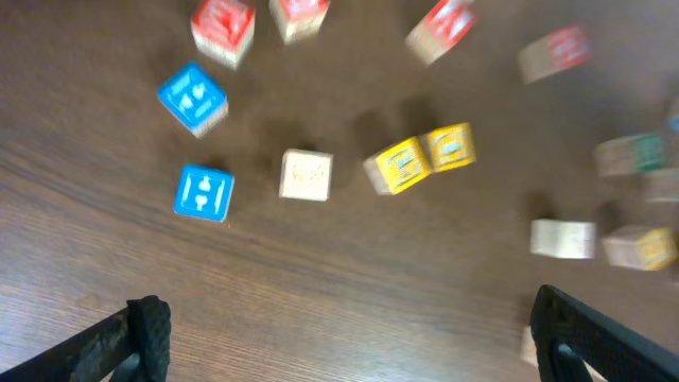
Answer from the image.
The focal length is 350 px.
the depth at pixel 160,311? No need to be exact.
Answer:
Close to 3 in.
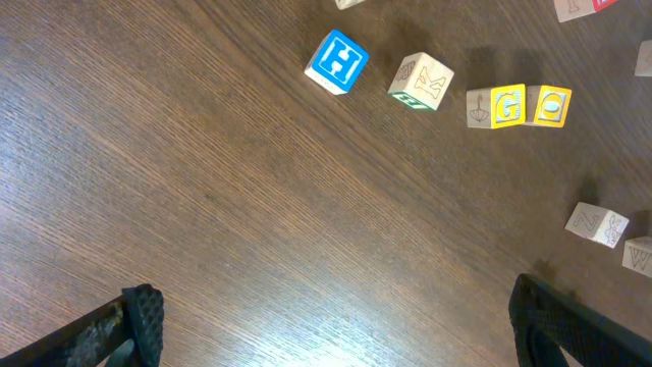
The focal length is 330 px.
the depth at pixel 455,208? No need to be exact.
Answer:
Close to 12 in.
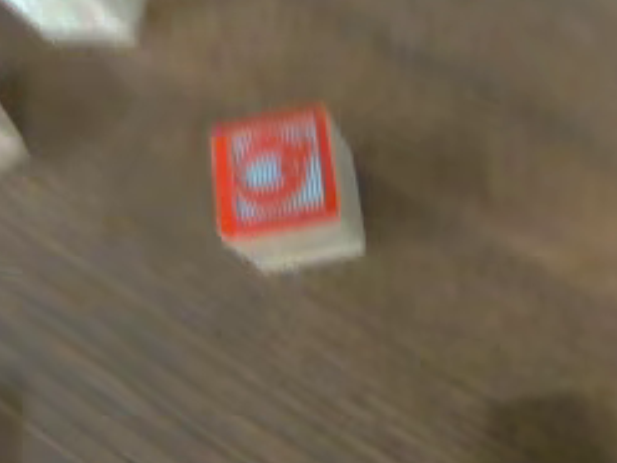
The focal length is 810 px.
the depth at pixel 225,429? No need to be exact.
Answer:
Close to 9 in.
